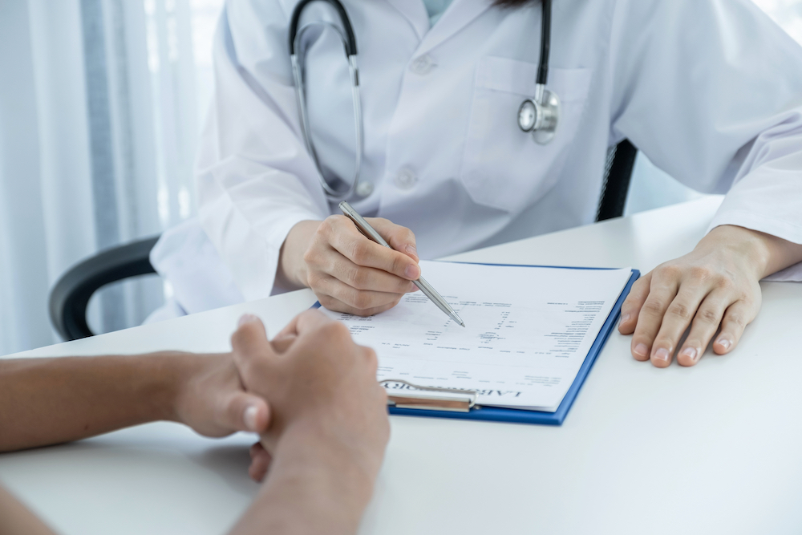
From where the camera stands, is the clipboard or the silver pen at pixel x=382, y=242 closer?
clipboard
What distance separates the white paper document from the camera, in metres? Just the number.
0.936
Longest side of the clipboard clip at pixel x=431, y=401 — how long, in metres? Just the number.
0.083
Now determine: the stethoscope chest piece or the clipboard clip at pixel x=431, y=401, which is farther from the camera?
stethoscope chest piece
